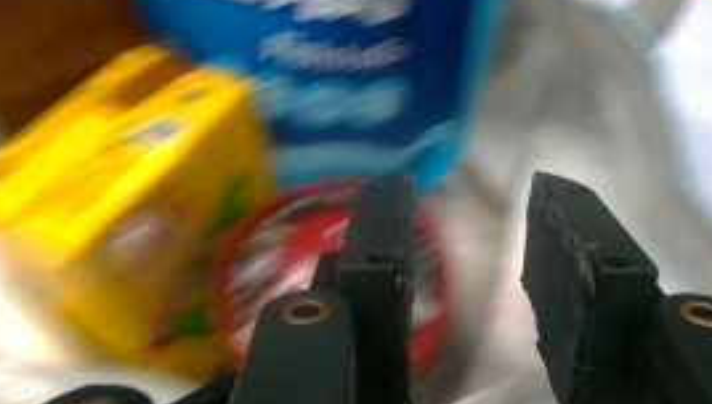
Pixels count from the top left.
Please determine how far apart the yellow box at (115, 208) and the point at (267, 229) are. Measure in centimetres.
4.4 cm
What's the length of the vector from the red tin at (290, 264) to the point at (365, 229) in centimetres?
7.4 cm
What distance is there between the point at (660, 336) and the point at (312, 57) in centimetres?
11.7 cm
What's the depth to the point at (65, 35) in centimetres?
16.0 cm
